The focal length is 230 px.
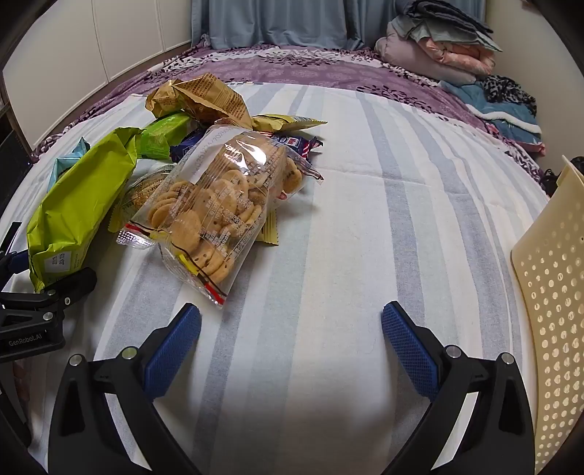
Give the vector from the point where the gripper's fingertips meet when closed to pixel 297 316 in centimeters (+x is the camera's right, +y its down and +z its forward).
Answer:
(0.2, 0.2, -2.0)

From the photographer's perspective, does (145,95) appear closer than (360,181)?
No

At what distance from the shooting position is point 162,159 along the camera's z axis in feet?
0.619

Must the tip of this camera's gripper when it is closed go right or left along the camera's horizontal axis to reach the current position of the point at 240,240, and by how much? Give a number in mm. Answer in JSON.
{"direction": "left", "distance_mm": 25}

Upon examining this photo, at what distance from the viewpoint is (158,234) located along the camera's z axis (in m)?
0.103

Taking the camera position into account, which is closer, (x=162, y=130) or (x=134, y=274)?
(x=134, y=274)

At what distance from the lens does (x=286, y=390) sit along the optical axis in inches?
3.45

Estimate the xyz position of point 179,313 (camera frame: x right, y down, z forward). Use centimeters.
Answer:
(-5.4, 3.5, 9.4)

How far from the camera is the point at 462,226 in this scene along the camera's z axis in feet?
0.465

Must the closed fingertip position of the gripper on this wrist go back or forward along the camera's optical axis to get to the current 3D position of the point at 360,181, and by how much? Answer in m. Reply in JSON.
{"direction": "forward", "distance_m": 0.037}

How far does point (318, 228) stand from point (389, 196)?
0.213 feet

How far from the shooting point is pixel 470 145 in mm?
248

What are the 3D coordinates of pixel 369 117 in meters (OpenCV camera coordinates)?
(0.103, -0.162, 0.251)

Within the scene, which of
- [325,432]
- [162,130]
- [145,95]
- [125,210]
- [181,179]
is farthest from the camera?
[145,95]

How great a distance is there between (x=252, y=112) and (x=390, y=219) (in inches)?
8.15

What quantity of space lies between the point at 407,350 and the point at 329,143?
0.184 meters

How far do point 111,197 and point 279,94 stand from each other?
0.292 metres

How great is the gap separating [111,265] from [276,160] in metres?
0.136

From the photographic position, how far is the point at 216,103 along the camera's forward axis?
15.9 centimetres

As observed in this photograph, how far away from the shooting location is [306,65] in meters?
0.671

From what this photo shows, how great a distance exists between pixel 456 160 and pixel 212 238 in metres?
0.268

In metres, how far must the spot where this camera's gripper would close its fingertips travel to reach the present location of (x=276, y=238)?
0.040

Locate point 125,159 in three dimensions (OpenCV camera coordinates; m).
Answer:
(-0.120, -0.058, 0.121)

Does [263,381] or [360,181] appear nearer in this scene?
[263,381]

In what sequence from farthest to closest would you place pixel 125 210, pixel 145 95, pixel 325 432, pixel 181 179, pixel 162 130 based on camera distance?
1. pixel 145 95
2. pixel 162 130
3. pixel 125 210
4. pixel 181 179
5. pixel 325 432

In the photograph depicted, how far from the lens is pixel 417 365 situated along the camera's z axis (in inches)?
2.65

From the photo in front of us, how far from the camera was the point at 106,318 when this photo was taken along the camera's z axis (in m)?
0.100
